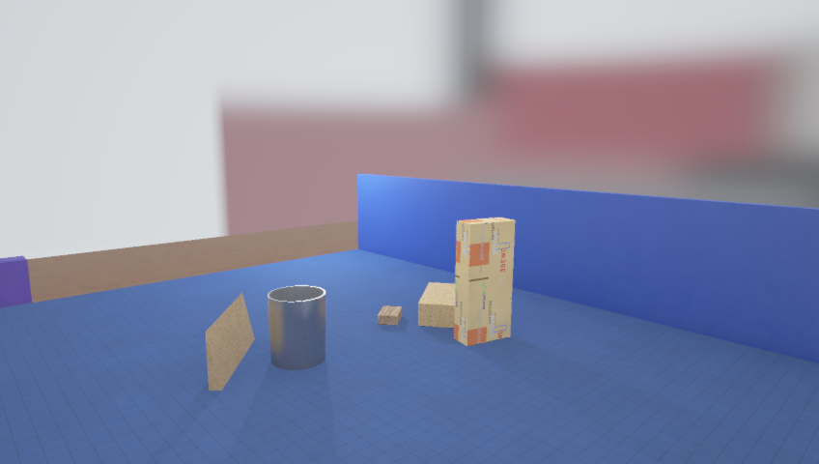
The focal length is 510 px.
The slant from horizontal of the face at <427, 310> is 90 degrees.
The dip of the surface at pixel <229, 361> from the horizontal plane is 78 degrees.
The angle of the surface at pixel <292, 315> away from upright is 1 degree.
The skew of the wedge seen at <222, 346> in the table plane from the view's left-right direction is 87 degrees.
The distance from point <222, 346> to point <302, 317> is 100mm.
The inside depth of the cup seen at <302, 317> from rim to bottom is 87mm.
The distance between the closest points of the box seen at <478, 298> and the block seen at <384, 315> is 99mm.
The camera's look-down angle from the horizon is 10 degrees.
